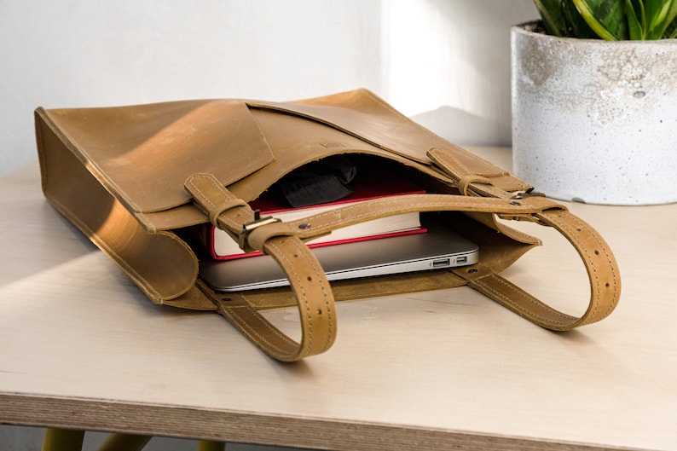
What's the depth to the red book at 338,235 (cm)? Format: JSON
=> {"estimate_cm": 104.0}
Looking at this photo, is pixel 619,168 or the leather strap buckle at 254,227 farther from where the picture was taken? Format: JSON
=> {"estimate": "pixel 619,168"}
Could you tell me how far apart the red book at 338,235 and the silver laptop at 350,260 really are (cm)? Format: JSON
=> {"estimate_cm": 3.1}
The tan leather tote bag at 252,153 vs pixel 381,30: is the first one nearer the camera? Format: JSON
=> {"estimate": true}
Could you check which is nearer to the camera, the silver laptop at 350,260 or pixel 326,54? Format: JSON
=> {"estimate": "silver laptop at 350,260"}
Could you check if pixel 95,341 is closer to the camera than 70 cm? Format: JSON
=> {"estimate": false}
